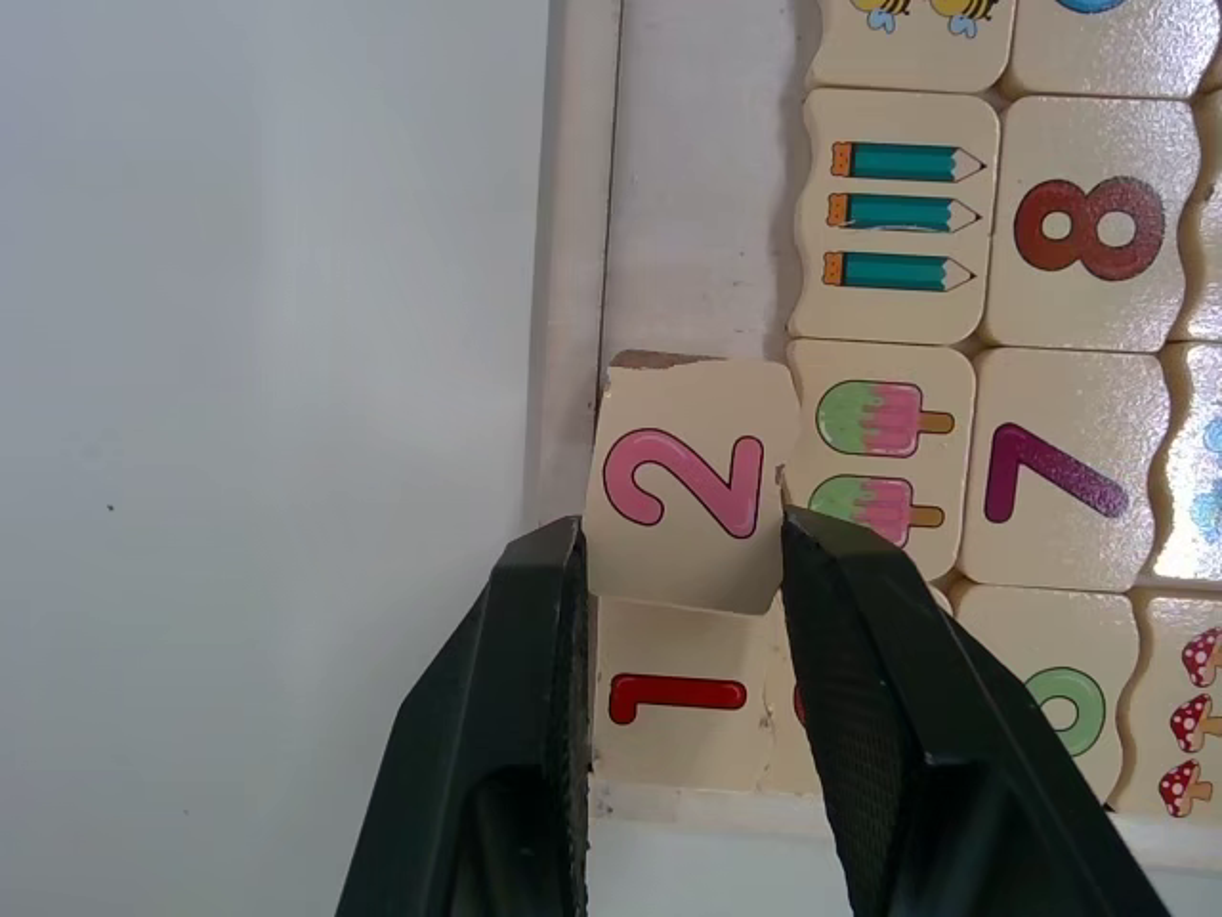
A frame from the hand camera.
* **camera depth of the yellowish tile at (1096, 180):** 106 millimetres
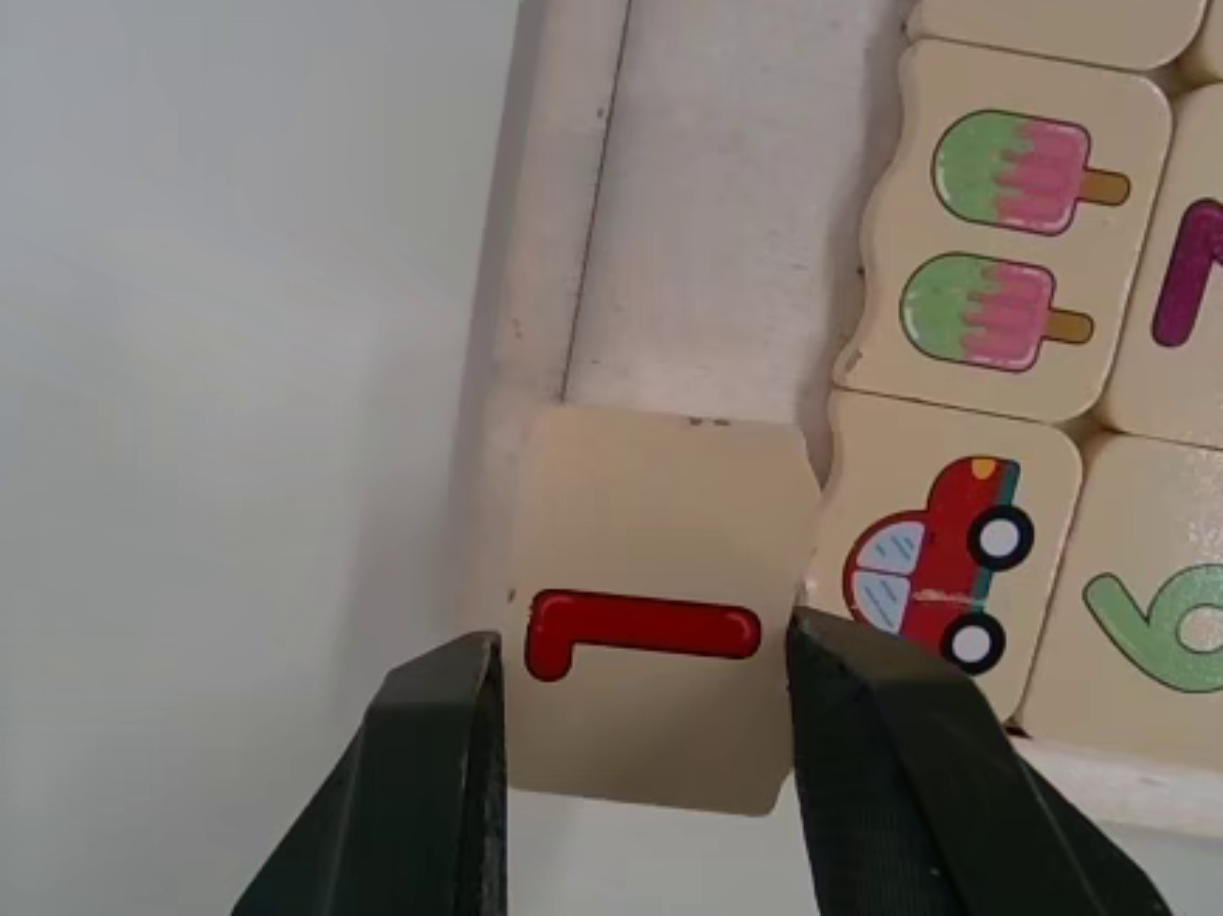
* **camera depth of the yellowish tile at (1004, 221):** 112 millimetres
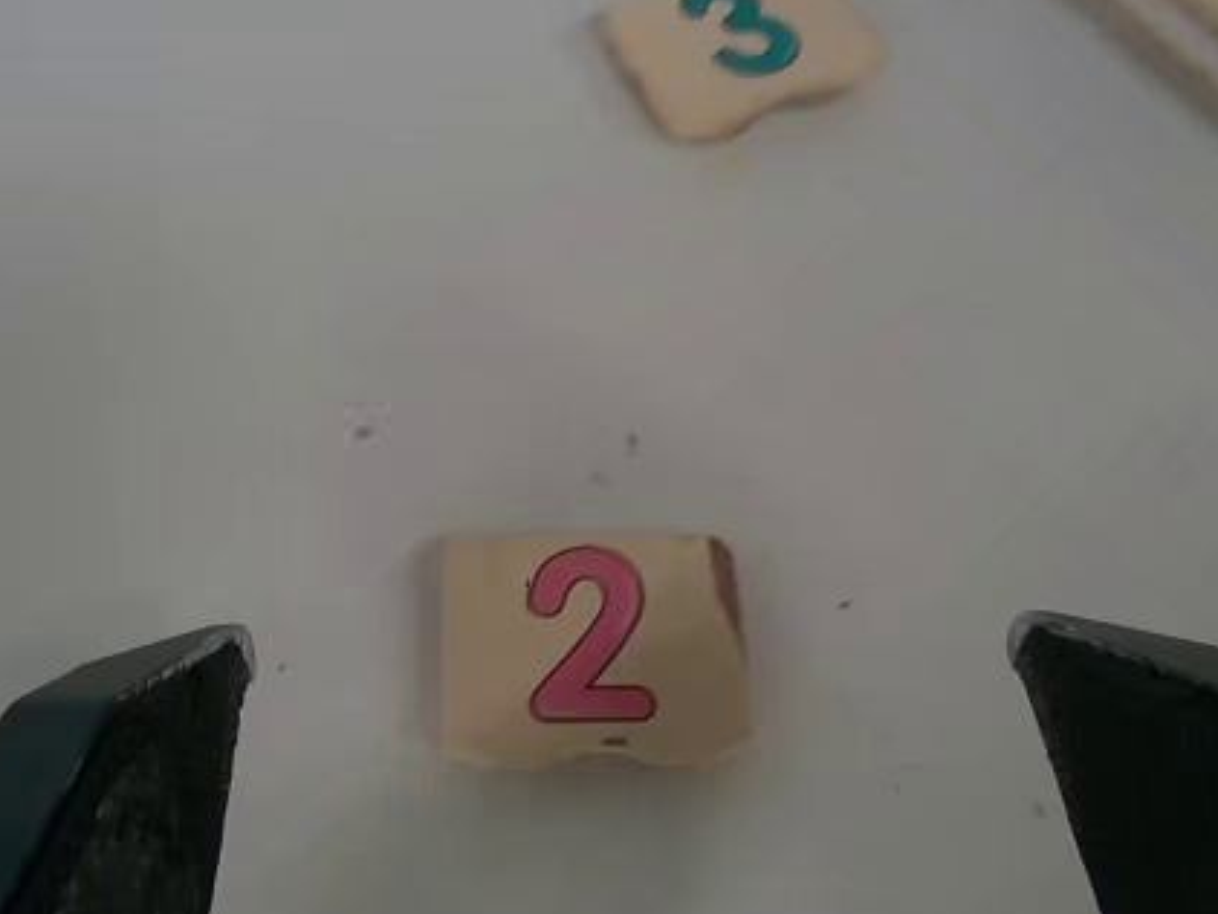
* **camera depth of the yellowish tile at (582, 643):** 123 millimetres
